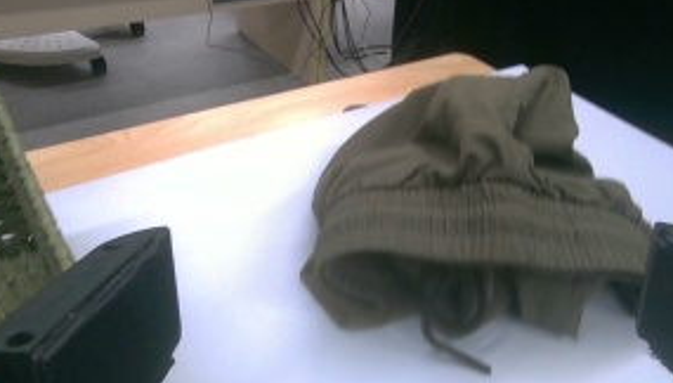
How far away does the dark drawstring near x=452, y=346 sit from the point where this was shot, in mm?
321 millimetres
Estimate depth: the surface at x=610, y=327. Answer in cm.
34.3 centimetres
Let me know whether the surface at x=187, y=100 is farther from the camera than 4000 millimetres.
No
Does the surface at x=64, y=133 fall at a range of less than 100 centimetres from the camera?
No
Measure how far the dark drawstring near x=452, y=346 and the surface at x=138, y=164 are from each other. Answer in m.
0.316 metres
